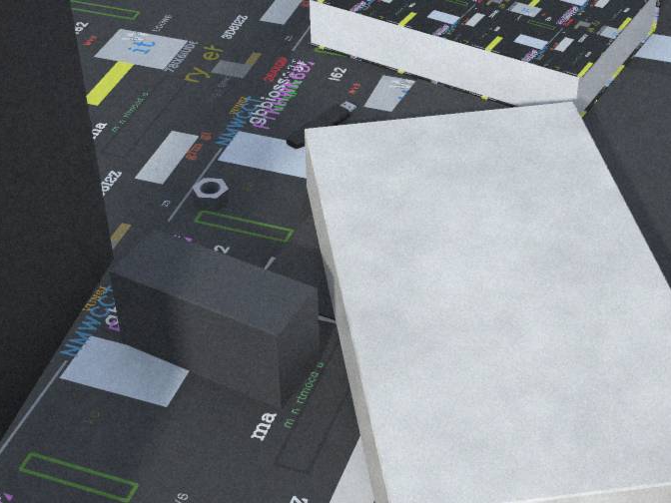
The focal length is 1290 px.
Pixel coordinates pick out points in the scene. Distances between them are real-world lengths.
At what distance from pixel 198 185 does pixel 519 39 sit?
7.69 inches

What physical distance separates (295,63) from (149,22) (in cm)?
10.4

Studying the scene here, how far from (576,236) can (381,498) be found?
0.522ft

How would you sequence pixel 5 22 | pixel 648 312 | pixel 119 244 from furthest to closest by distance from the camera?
pixel 119 244 → pixel 648 312 → pixel 5 22

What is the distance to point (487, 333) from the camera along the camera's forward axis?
1.706ft

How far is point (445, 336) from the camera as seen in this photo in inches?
20.44

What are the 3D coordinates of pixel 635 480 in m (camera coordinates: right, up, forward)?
(0.107, -0.081, 0.462)

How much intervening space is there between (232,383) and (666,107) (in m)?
0.305

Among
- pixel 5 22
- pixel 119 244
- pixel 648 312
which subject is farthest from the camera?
pixel 119 244

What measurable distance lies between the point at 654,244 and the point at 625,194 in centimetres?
4.0

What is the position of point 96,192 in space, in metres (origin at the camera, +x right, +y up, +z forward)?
(-0.089, 0.022, 0.477)

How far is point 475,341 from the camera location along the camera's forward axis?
517 millimetres

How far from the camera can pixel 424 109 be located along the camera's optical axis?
0.709 meters

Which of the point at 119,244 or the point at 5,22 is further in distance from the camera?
the point at 119,244

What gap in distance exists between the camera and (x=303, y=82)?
73.5cm

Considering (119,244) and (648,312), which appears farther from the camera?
(119,244)

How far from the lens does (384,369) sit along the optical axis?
19.91 inches

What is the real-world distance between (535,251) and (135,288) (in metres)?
0.172

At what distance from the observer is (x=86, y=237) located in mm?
475

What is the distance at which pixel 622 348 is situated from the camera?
0.512 meters

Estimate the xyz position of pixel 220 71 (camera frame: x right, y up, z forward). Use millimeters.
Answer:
(-67, 104, 745)

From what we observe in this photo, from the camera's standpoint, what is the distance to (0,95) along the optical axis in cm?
39.4
